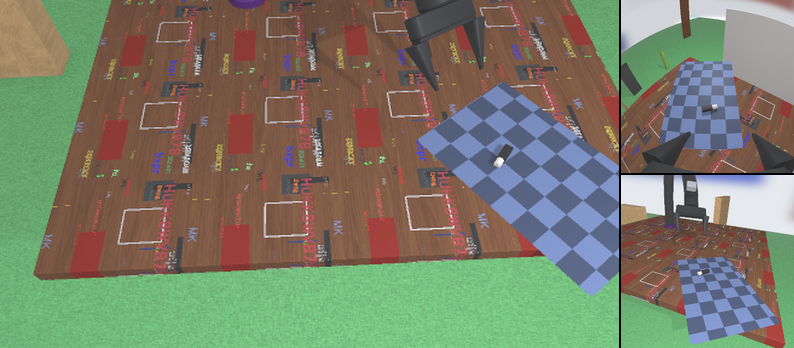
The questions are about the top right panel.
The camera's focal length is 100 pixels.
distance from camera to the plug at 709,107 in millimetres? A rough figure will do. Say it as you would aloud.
two hundred ninety-one millimetres

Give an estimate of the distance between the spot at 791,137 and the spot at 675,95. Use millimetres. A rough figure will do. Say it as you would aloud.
four hundred three millimetres

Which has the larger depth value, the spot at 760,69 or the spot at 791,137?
the spot at 760,69

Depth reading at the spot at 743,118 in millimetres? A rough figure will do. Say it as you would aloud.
two hundred seventy-one millimetres

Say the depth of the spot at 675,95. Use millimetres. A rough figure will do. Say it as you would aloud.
three hundred forty-eight millimetres

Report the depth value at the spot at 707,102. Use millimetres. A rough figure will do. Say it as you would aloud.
three hundred nineteen millimetres

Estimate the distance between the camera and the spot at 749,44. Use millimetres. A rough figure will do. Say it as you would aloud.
five hundred ninety-one millimetres

